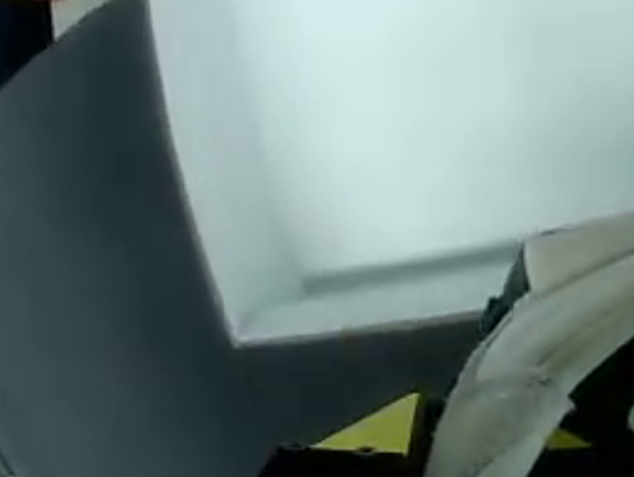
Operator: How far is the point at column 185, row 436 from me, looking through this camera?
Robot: Looks like 57 centimeters.
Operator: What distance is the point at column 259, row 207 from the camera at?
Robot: Its depth is about 39 centimeters.
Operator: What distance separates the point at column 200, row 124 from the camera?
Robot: I'd estimate 35 centimeters.
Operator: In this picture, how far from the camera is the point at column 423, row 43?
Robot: Depth: 33 centimeters.
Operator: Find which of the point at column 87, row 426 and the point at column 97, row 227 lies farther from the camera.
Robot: That would be the point at column 87, row 426.
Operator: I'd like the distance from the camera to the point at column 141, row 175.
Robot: Approximately 49 centimeters.
